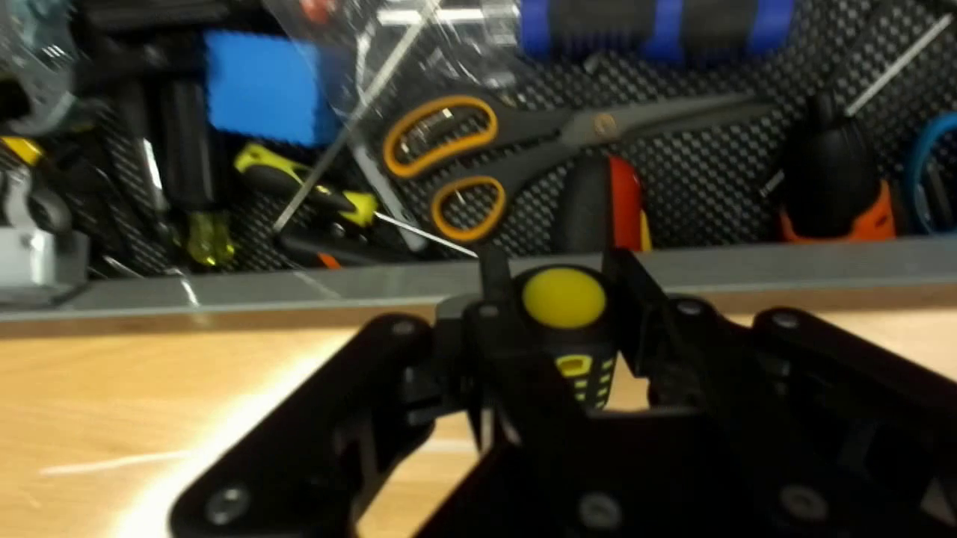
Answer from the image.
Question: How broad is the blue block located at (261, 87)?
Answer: 6.5 cm

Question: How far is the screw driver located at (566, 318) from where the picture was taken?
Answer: 14.1 cm

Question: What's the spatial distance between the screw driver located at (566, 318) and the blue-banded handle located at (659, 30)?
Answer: 19.4 cm

